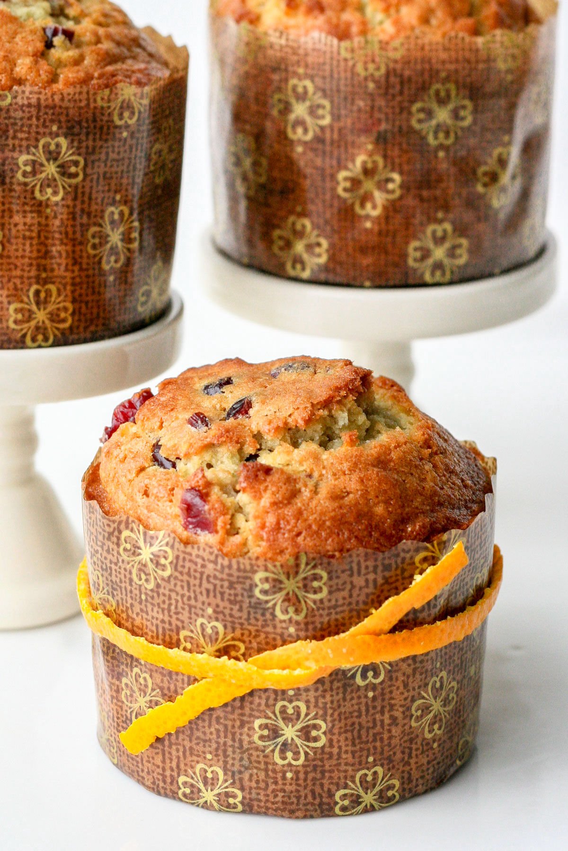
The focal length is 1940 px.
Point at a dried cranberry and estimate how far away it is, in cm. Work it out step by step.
Pixel: (126, 412)
Edges: (101, 442), (149, 388)
Apparent size = sqrt((149 - 101)^2 + (442 - 388)^2) = 72 px
Real size: about 1.3 cm
Distance = focal length * real size / apparent size = 1940 * 1.3 / 72 = 35.0 cm
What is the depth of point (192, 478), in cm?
33.0
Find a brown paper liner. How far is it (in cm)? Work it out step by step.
Pixel: (298, 724)
Edges: (93, 639), (478, 707)
Apparent size = sqrt((478 - 93)^2 + (707 - 639)^2) = 391 px
Real size: about 6.7 cm
Distance = focal length * real size / apparent size = 1940 * 6.7 / 391 = 33.2 cm
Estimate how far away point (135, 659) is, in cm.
33.7
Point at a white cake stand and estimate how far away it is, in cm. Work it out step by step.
Pixel: (378, 309)
Edges: (207, 293), (544, 304)
Apparent size = sqrt((544 - 207)^2 + (304 - 293)^2) = 337 px
Real size: about 7.5 cm
Distance = focal length * real size / apparent size = 1940 * 7.5 / 337 = 43.2 cm
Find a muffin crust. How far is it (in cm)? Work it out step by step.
Pixel: (286, 463)
Edges: (102, 453), (487, 476)
Apparent size = sqrt((487 - 102)^2 + (476 - 453)^2) = 386 px
Real size: about 6.7 cm
Distance = focal length * real size / apparent size = 1940 * 6.7 / 386 = 33.7 cm
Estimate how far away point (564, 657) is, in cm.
39.2
